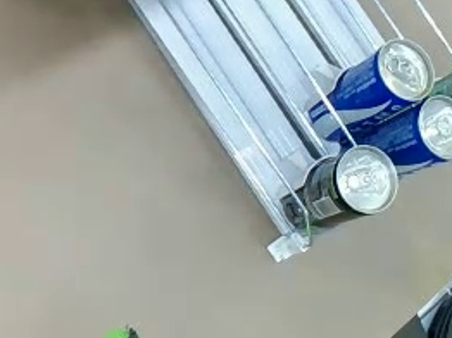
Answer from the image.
How broad is the can at (385, 85) (m)? Tell me briefly.
Answer: About 0.050m.
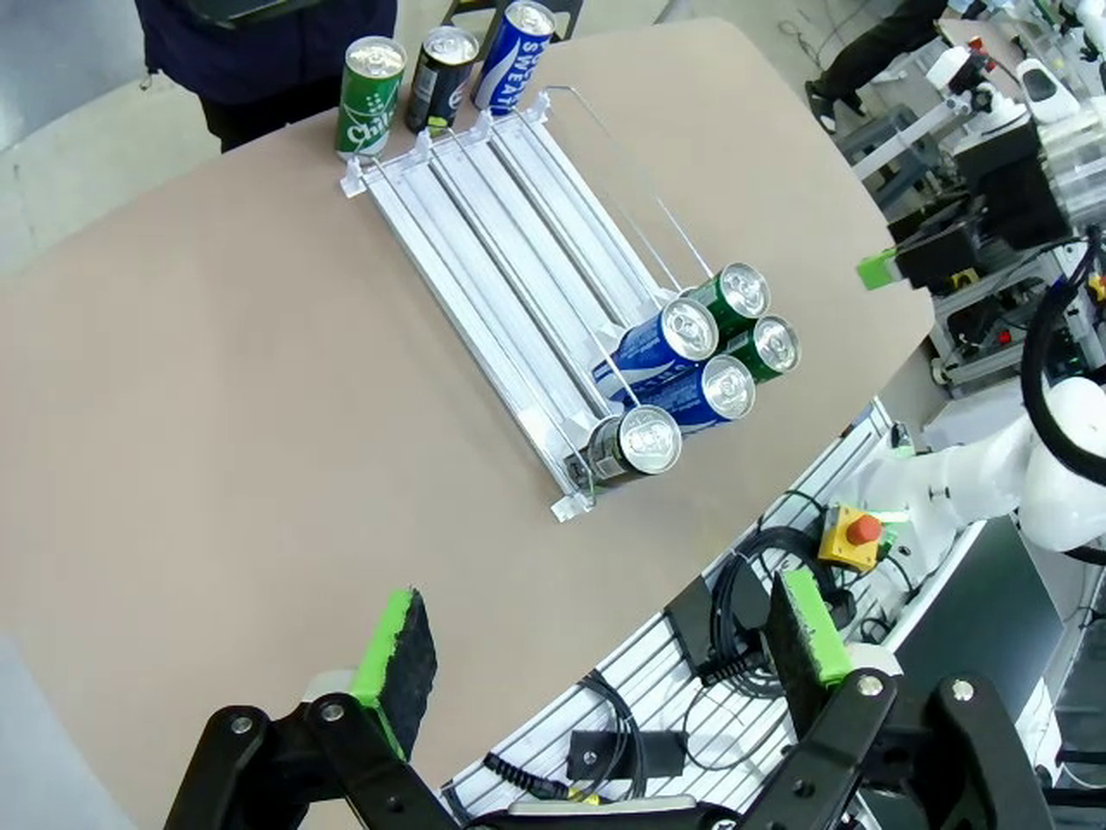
How broad is the Pepsi can at (659, 350) (m)? Tell me briefly.
Answer: About 0.050m.
